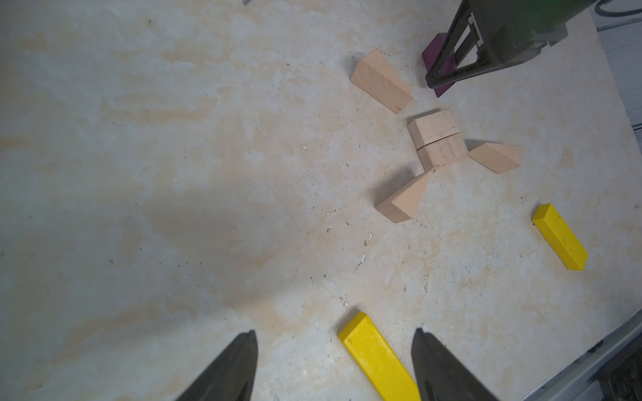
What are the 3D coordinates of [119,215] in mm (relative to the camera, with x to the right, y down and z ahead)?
(-143, 6, 156)

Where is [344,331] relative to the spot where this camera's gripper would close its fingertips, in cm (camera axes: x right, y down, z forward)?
(1.7, 4.7, 9.2)

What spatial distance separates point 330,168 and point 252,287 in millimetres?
118

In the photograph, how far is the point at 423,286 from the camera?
0.23 metres

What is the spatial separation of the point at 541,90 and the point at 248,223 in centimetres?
47.4

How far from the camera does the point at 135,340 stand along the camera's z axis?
14.8 centimetres

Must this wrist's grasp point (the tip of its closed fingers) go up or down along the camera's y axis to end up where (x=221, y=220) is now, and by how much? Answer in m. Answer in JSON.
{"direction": "up", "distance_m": 0.040}

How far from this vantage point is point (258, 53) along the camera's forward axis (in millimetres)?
209

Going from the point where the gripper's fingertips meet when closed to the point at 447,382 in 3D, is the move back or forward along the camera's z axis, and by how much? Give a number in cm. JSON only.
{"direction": "back", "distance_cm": 3.0}

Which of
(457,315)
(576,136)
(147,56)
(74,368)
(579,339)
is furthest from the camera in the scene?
(576,136)

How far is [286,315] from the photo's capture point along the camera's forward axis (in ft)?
0.59

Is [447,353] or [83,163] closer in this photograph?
[447,353]

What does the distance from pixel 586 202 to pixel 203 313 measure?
528 millimetres

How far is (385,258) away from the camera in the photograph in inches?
8.51

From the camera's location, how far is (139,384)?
5.70 inches

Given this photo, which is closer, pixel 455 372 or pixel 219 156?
pixel 455 372

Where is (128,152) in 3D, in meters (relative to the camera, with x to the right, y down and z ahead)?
(-0.144, -0.037, 0.164)

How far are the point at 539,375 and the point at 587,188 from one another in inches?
11.07

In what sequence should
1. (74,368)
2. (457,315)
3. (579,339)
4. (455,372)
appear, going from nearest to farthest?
(455,372) < (74,368) < (457,315) < (579,339)

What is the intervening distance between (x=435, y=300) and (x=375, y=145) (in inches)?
6.27

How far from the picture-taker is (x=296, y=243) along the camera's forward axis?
0.19 meters

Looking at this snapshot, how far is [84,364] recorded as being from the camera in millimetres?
138

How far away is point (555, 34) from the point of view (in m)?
0.17

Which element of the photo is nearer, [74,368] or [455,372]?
[455,372]

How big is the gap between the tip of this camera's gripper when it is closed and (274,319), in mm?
96

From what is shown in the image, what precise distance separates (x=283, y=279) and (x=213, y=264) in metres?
0.06

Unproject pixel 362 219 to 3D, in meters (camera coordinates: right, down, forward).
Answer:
(0.037, 0.012, 0.215)
